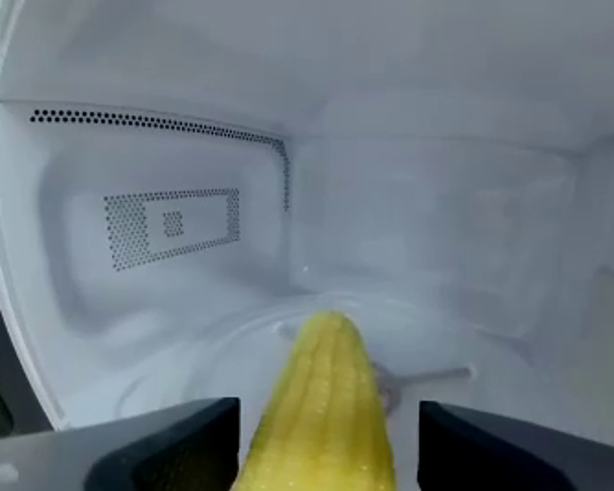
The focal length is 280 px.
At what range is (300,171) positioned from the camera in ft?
1.025

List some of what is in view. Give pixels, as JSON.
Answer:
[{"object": "microwave", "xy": [477, 48]}, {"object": "corn", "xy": [311, 479]}]

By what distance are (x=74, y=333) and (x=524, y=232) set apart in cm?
34.6

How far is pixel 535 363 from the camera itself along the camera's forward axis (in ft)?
0.554

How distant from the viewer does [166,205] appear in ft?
0.717

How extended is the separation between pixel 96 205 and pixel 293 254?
21.7 centimetres

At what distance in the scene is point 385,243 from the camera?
0.936 feet

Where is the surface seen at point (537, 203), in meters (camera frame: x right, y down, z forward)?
(0.191, -0.040, 0.189)

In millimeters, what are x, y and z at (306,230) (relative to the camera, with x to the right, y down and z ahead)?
(-1, -18, 328)

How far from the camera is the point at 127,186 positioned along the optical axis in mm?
179

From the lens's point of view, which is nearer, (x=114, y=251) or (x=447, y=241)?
(x=114, y=251)

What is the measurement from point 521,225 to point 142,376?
32.1cm

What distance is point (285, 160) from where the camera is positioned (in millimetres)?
311

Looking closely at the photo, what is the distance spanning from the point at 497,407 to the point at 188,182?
0.295 metres

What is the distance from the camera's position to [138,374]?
0.170 m

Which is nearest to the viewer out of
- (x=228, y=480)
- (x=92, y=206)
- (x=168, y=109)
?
(x=228, y=480)

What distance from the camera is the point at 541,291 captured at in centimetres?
18.6

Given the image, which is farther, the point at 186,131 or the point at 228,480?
the point at 186,131
